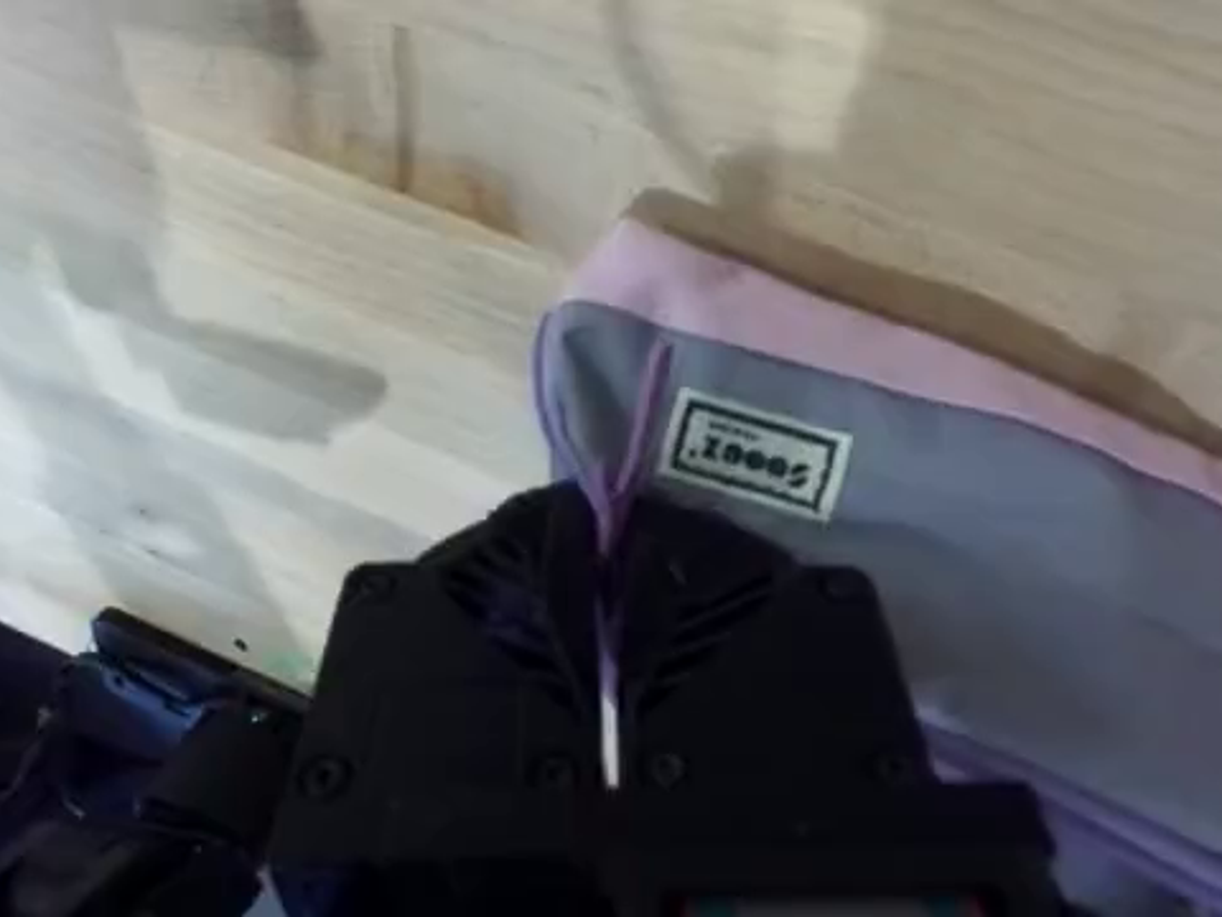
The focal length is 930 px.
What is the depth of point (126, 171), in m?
0.295
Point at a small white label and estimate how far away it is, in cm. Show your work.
Position in the image: (744, 449)
Endpoints: (667, 429), (841, 479)
Span in pixels = sqrt((841 - 667)^2 + (479 - 429)^2) = 181 px
True span ≈ 3.9 cm
Distance from the camera = focal length * true span / span in pixels = 930 * 3.9 / 181 = 20.0 cm
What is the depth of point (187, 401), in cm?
35.4
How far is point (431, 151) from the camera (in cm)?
25.2
